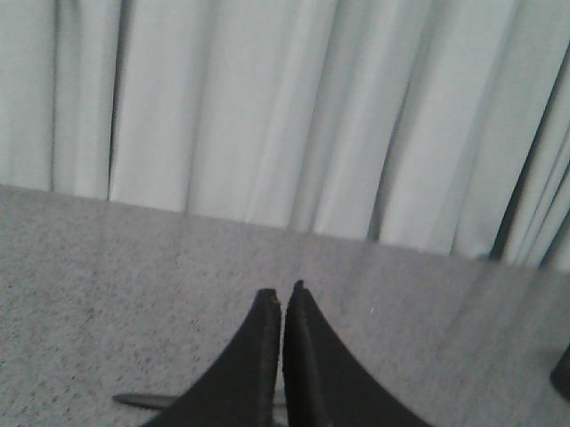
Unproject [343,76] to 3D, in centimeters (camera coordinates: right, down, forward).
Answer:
(8.2, -17.0, 62.3)

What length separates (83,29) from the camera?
543mm

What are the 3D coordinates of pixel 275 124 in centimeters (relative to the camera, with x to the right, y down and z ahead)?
(-1.4, -9.7, 59.5)

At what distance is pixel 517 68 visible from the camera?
0.675 m

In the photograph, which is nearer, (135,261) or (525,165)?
(135,261)

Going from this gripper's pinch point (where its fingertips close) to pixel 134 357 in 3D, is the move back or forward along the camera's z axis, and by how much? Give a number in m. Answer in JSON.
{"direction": "forward", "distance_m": 0.252}

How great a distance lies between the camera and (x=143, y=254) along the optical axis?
51.5cm

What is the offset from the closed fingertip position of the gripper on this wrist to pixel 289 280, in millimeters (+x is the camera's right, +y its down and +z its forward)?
(4, 72, 427)

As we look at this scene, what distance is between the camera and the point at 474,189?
0.745 meters

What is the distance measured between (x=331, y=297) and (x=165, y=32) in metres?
0.388

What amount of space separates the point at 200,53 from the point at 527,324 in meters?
0.566

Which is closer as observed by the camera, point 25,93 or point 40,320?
point 40,320

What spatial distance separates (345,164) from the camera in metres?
0.645

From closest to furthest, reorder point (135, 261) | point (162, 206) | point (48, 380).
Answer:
point (48, 380), point (135, 261), point (162, 206)

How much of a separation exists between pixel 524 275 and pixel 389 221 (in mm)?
251

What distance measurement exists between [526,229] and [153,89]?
645 millimetres

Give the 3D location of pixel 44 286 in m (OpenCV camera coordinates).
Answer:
(-0.231, 0.086, 0.424)

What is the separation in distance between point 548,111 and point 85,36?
2.260 feet

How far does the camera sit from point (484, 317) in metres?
0.584

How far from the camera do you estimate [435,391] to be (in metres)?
0.424

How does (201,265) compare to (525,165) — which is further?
(525,165)

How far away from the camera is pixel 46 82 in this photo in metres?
0.554

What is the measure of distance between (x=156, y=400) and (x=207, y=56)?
43.1cm

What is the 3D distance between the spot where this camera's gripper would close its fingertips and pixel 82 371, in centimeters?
29.4

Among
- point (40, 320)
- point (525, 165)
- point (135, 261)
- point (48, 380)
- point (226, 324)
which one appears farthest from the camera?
point (525, 165)

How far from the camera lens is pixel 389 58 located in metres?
0.606

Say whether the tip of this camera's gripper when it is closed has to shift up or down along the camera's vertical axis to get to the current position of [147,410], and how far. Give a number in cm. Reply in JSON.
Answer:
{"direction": "down", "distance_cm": 12.4}
